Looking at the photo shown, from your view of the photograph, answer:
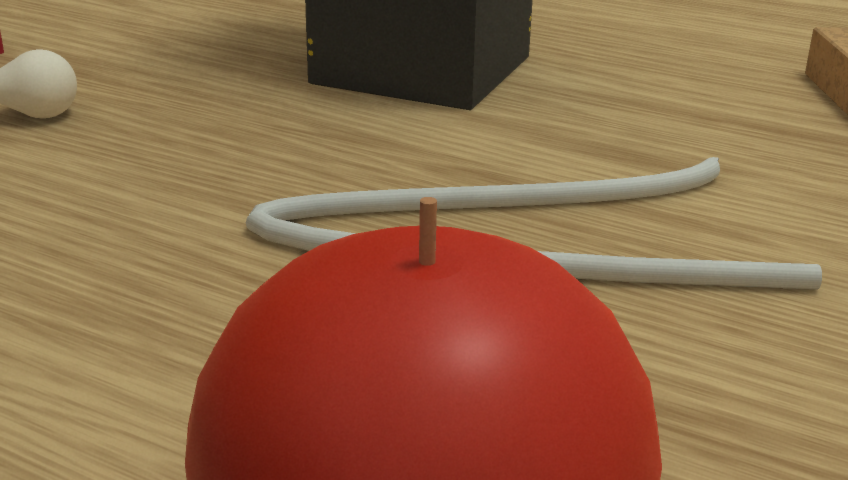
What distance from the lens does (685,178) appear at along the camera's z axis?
0.350 meters

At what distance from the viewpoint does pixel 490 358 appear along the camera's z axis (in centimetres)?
14.9

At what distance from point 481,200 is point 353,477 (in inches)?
7.88

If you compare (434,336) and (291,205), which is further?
(291,205)

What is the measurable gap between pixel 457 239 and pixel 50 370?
0.434 ft

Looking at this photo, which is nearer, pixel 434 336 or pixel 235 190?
pixel 434 336

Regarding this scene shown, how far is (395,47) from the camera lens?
41.5 cm

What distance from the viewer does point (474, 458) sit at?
0.143 metres

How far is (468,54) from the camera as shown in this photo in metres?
0.405

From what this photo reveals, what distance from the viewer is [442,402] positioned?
14.5 centimetres

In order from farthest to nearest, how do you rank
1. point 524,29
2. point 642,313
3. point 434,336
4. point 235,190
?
1. point 524,29
2. point 235,190
3. point 642,313
4. point 434,336

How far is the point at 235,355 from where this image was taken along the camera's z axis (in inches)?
6.33

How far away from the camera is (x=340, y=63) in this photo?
0.428m

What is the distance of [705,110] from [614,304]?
15.7cm

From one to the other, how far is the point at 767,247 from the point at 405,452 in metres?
0.208

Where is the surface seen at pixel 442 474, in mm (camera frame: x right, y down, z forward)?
(2, 31, 142)

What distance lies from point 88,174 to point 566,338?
24.3 cm

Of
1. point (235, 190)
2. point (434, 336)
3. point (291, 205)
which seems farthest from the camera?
point (235, 190)

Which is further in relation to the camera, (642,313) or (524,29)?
(524,29)

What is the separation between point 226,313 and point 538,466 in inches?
6.04

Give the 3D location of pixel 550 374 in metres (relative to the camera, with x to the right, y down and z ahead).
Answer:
(0.018, 0.019, 0.151)

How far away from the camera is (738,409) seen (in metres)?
0.250

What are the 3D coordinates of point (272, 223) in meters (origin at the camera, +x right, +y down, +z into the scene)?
(-0.044, -0.005, 0.315)
